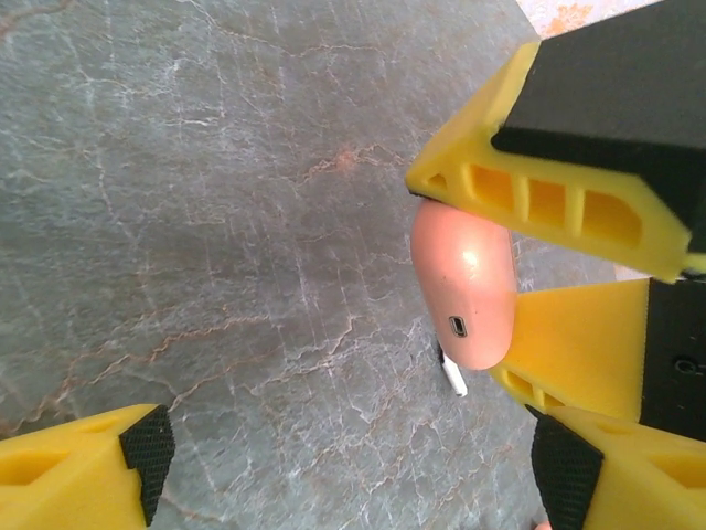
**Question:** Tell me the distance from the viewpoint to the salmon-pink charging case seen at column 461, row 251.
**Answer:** Maybe 9.9 cm.

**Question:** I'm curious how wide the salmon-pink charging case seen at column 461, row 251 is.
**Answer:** Best guess: 2.4 cm.

